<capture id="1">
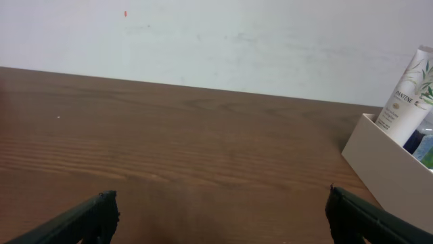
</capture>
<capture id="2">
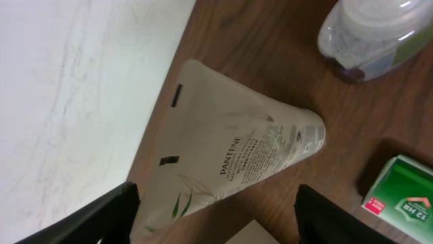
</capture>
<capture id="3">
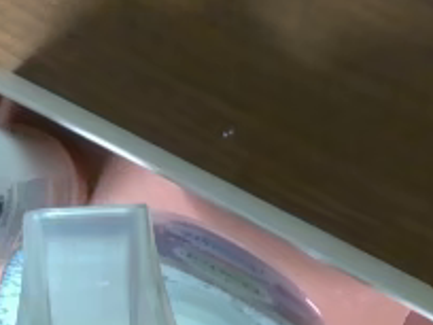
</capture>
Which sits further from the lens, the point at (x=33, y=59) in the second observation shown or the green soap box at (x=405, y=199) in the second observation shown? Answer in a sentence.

Of the green soap box at (x=405, y=199) in the second observation shown and the point at (x=33, y=59) in the second observation shown, the camera is farther from the point at (x=33, y=59) in the second observation shown.

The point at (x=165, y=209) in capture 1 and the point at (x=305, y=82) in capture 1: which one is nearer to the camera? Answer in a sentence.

When the point at (x=165, y=209) in capture 1 and the point at (x=305, y=82) in capture 1 are compared by distance to the camera, the closer is the point at (x=165, y=209) in capture 1.

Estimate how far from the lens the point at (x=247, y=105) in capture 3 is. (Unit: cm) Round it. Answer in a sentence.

The distance from the camera to the point at (x=247, y=105) in capture 3 is 29cm.

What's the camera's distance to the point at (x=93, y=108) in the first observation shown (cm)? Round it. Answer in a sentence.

Measured from the camera, the point at (x=93, y=108) in the first observation shown is 46cm away.

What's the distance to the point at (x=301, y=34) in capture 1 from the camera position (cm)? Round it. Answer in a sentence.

Measured from the camera, the point at (x=301, y=34) in capture 1 is 55cm away.

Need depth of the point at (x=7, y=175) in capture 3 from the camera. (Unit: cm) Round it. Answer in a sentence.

From where the picture was taken, the point at (x=7, y=175) in capture 3 is about 18cm away.

